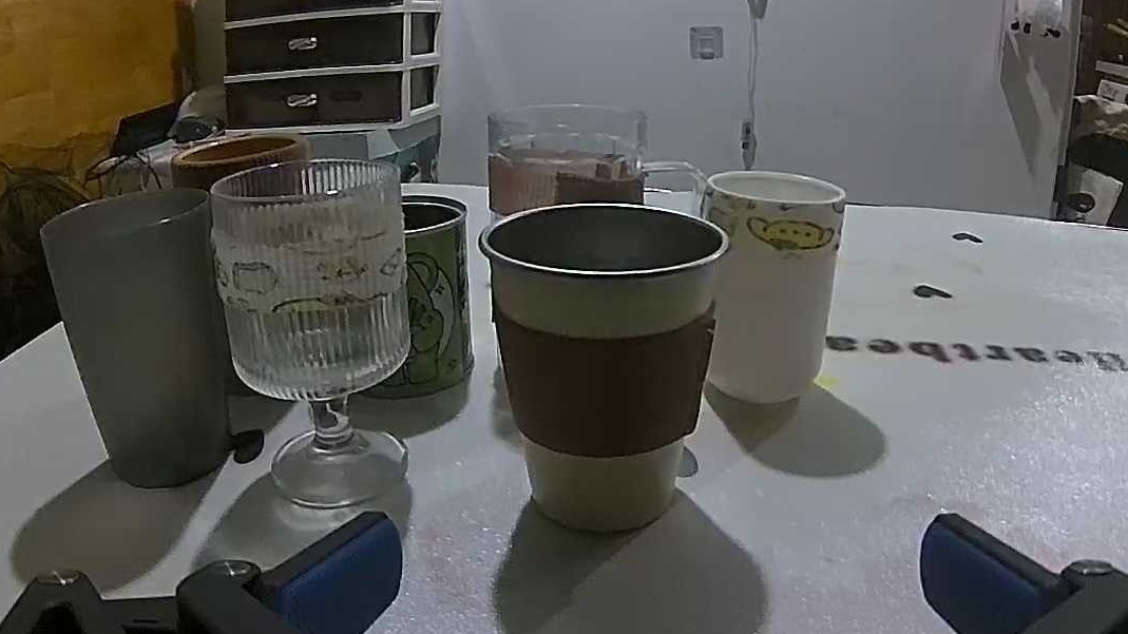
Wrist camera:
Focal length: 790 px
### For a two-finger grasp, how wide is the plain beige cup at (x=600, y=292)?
roughly 2.7in

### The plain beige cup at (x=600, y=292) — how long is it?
Best guess, 4.9in.

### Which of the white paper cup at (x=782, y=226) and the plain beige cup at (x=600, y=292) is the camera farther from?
The white paper cup is more distant.

